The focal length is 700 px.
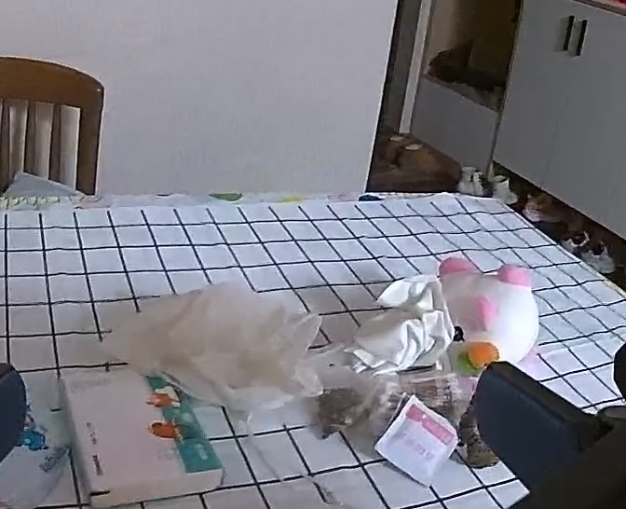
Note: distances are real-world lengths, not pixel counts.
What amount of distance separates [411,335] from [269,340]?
0.118 m

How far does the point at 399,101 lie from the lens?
3.475 metres

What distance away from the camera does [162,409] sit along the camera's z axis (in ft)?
1.508

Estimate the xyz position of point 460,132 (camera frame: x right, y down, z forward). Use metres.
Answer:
(0.707, -0.569, 3.245)

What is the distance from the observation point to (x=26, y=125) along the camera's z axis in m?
1.260

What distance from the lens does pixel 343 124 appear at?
5.566 feet

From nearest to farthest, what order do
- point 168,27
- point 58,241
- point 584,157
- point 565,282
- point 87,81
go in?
point 58,241, point 565,282, point 87,81, point 168,27, point 584,157

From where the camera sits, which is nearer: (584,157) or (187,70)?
(187,70)

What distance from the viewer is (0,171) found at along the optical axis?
127.6 centimetres

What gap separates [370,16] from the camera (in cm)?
158.6

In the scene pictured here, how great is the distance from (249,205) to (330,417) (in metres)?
0.390

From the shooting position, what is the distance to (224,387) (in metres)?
0.481

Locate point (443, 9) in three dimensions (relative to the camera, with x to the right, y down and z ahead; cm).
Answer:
(67.1, -121.0, 331.0)

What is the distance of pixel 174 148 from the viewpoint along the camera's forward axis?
1.522 metres

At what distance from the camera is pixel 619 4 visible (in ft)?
7.681

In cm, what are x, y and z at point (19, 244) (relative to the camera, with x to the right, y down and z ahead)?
(-29.3, -0.7, 65.8)

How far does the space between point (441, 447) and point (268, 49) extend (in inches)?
47.61

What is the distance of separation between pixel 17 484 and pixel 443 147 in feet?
10.343

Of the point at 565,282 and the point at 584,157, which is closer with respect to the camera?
the point at 565,282

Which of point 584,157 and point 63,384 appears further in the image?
point 584,157

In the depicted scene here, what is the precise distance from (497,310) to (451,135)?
2.869 m

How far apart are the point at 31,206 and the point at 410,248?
434mm

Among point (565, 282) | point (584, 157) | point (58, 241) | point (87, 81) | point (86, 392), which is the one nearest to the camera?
point (86, 392)
